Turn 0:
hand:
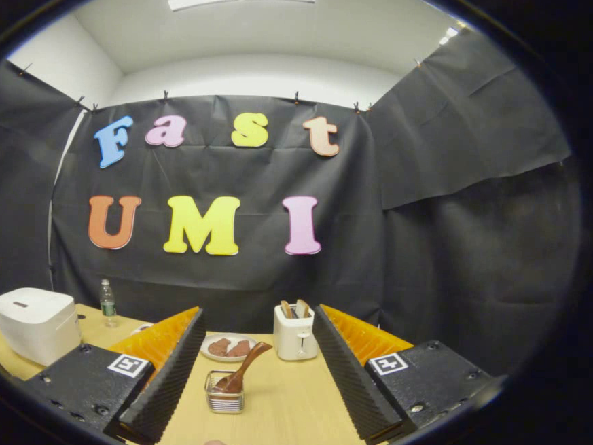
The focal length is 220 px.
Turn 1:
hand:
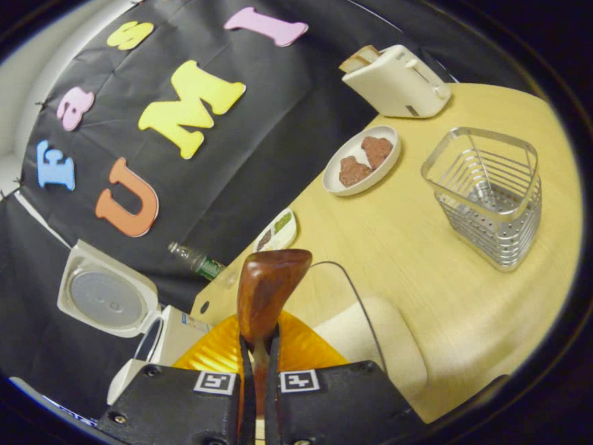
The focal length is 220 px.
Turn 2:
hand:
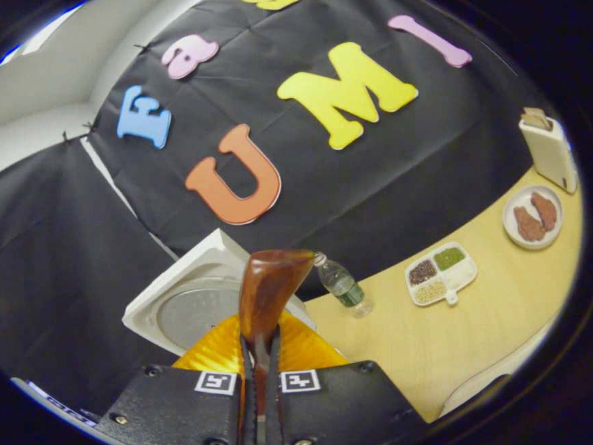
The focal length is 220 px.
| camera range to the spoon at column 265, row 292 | 3 inches |
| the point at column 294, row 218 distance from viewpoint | 25 inches |
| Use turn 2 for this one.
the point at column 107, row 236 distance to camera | 25 inches |
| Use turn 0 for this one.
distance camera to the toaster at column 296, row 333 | 23 inches |
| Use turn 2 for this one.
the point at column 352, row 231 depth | 25 inches |
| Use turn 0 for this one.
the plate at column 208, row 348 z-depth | 23 inches |
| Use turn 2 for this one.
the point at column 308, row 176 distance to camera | 24 inches |
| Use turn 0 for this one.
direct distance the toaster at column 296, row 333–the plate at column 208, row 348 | 12 inches |
